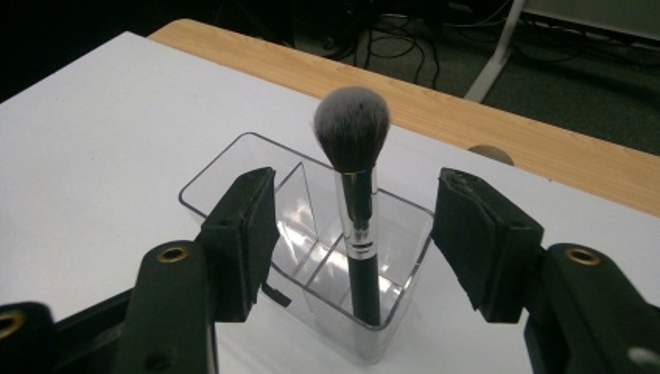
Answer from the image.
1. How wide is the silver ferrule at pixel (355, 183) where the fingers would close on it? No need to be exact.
18 mm
